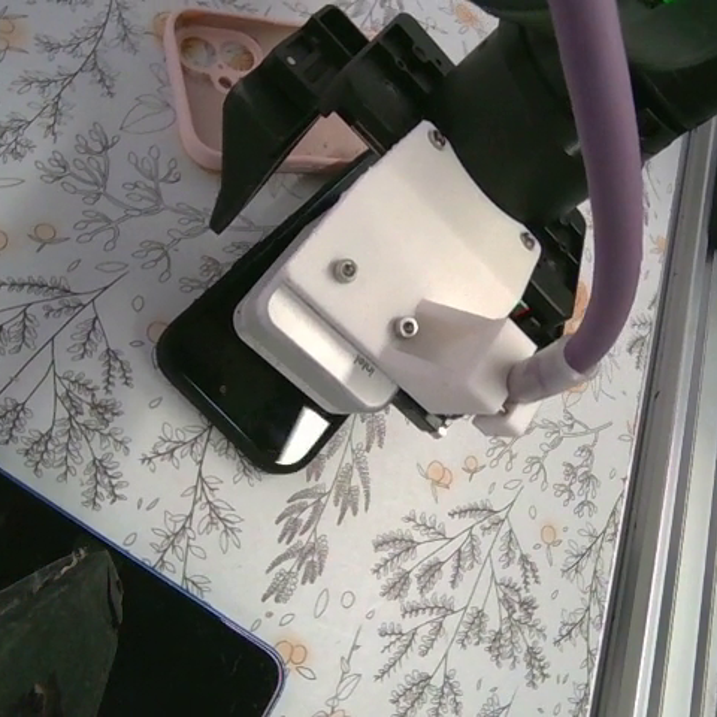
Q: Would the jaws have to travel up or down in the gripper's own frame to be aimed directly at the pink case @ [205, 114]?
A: The gripper should go up.
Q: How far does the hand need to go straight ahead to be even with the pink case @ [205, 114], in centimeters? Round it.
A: 23 centimeters from the fingertips.
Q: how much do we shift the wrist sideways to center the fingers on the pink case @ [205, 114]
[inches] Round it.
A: It comes to 4 inches left.
